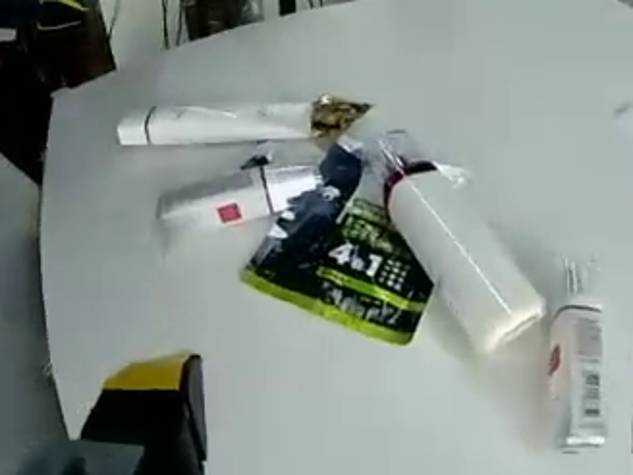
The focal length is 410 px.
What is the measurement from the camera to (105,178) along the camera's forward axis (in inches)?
13.33

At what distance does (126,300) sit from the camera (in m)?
0.258

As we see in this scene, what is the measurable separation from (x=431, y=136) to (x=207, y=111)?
0.667 feet

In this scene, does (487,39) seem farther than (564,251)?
Yes

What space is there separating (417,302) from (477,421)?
8.1cm

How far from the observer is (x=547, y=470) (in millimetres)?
162

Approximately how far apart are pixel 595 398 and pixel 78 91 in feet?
2.017

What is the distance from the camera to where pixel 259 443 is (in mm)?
195

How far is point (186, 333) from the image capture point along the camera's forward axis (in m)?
0.241

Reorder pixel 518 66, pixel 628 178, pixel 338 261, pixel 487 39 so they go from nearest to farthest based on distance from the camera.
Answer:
1. pixel 338 261
2. pixel 628 178
3. pixel 518 66
4. pixel 487 39

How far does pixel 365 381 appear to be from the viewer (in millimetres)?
212

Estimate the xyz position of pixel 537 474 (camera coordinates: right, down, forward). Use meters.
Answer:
(0.102, 0.129, 0.162)

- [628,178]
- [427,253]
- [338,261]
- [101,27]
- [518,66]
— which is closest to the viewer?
[427,253]

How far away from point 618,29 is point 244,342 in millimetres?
778

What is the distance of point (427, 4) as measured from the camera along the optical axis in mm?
562

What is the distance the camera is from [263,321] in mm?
242

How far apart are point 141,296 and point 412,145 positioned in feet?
0.709

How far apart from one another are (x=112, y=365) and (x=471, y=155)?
317 mm

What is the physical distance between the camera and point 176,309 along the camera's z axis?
251mm

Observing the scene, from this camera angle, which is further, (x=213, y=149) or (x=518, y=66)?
(x=518, y=66)

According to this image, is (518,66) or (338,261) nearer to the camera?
(338,261)

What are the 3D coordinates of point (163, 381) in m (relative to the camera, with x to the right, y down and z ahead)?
(-0.043, 0.039, 0.099)

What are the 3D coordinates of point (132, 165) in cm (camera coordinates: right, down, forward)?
(-17.5, -5.9, 34.7)
